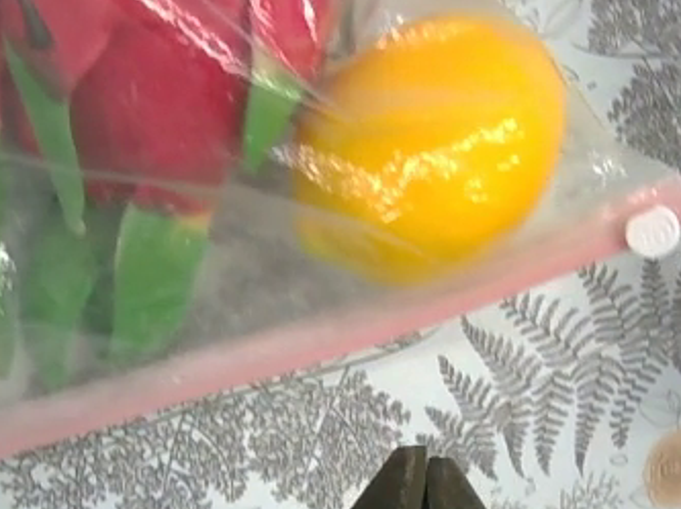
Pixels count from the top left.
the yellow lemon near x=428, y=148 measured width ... 70mm
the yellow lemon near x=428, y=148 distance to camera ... 199mm
